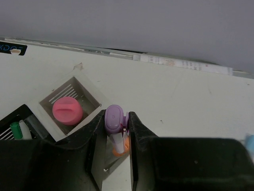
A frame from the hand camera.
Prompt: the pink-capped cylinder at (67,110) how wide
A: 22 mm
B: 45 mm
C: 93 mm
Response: B

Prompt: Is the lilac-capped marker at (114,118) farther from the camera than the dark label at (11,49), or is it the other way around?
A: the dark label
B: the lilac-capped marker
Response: A

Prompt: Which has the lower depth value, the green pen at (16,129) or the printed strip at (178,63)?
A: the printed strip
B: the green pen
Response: B

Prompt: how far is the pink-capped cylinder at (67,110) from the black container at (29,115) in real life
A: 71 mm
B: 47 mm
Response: A

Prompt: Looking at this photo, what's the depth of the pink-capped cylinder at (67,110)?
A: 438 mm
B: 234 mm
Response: B

